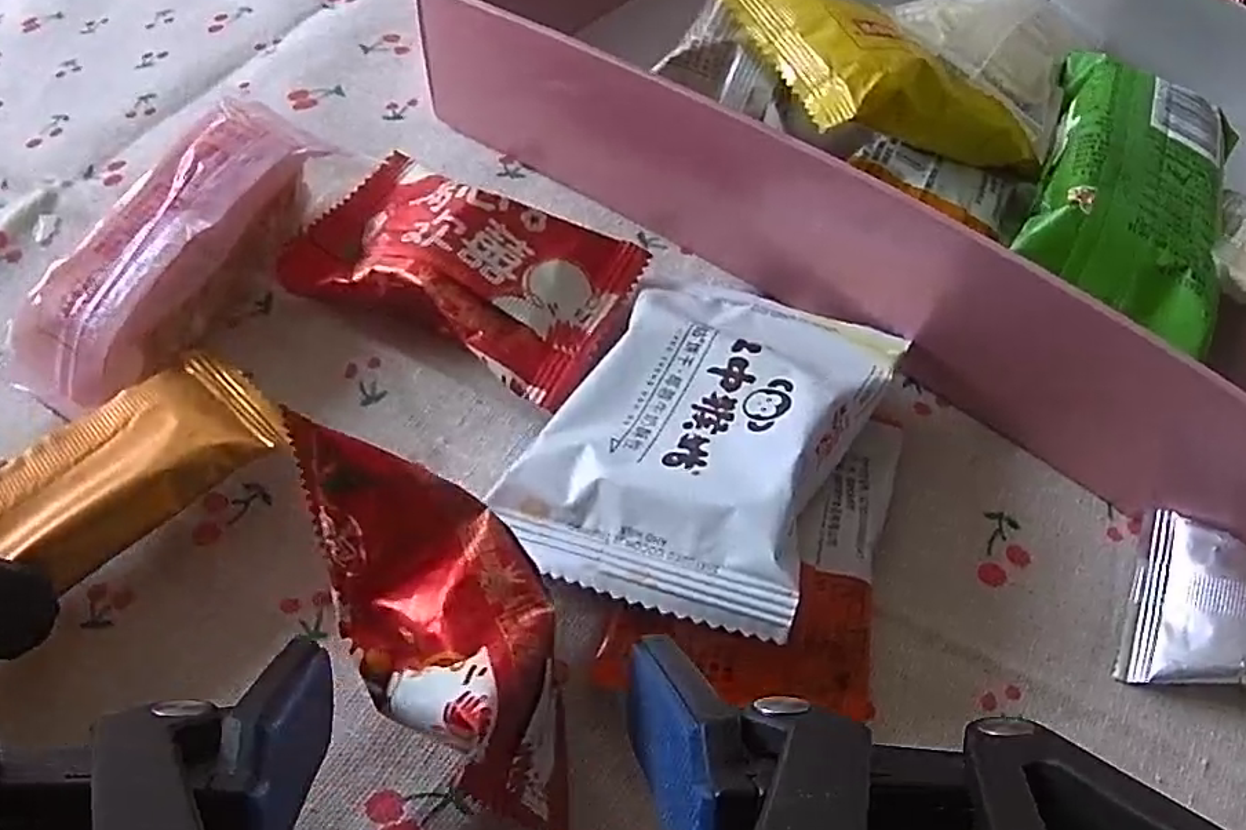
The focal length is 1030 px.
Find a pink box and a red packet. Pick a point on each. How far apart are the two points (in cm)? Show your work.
Pink box: at (1201, 455), depth ≈ 16.9 cm
Red packet: at (443, 605), depth ≈ 13.4 cm
Offset across the image ≈ 14.9 cm
Depth offset = 16.9 − 13.4 = 3.5 cm
Total distance = √(offset across the image² + depth offset²) = √(14.9² + 3.5²) = 15.3 cm
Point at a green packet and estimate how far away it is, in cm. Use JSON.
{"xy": [1124, 219], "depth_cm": 18.7}
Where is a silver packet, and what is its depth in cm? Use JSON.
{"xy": [1216, 611], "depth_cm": 16.3}
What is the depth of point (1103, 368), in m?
0.177
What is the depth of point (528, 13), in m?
0.287
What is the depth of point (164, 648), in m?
0.187
